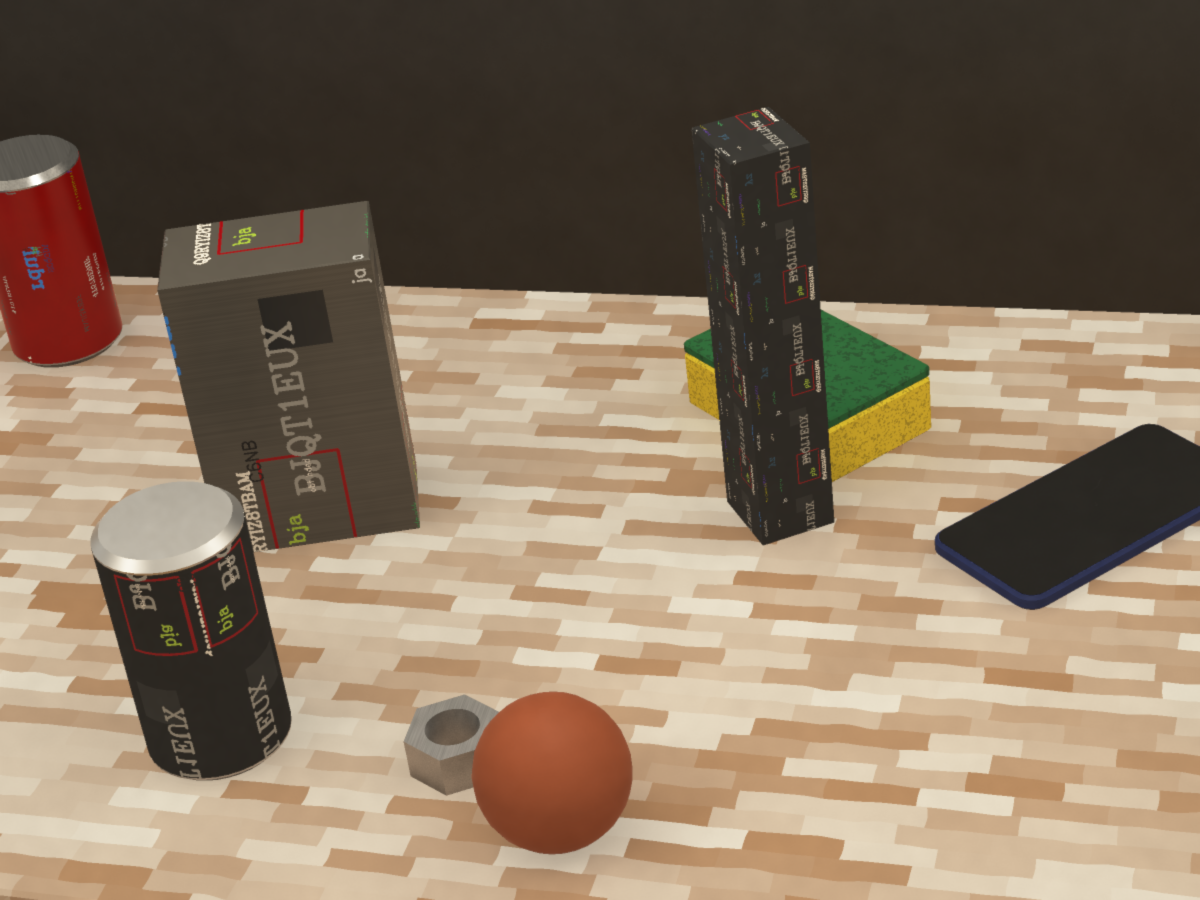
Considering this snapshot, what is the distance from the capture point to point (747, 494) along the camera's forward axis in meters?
1.139

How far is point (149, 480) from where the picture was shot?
4.102 ft

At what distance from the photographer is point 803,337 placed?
1.087 metres

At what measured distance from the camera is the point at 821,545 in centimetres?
113.6

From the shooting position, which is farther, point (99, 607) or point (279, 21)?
point (279, 21)

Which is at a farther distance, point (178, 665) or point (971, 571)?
point (971, 571)

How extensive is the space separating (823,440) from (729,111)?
16.39 inches

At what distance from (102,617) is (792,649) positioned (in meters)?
0.343

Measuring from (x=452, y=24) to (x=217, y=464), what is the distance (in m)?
0.453

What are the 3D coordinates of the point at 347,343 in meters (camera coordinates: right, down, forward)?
(-0.122, -0.051, 1.122)

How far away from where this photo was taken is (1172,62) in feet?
4.549

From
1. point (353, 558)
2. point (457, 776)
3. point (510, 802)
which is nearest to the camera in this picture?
point (510, 802)

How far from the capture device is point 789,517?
113.7 centimetres

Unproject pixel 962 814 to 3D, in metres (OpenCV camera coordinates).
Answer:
(0.150, 0.151, 0.968)

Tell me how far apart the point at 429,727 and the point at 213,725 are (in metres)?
0.094

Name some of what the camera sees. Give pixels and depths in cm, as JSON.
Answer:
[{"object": "can", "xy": [52, 256], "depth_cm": 132.2}, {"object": "phone", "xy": [1080, 518], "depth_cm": 111.7}]

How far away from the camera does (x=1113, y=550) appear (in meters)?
1.093

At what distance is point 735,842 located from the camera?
96.9 cm
